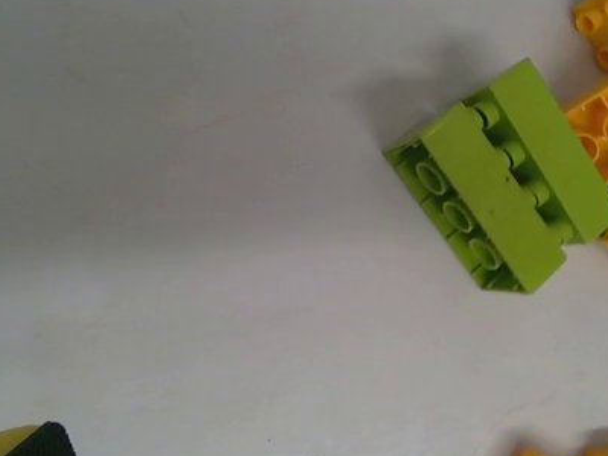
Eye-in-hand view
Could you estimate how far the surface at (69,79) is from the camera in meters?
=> 0.186
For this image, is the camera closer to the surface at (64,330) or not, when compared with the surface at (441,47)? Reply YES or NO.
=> YES.
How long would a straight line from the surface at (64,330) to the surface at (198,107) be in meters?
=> 0.080
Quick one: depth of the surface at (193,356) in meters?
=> 0.191
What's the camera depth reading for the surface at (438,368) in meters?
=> 0.211
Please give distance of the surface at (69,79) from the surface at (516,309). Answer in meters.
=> 0.172
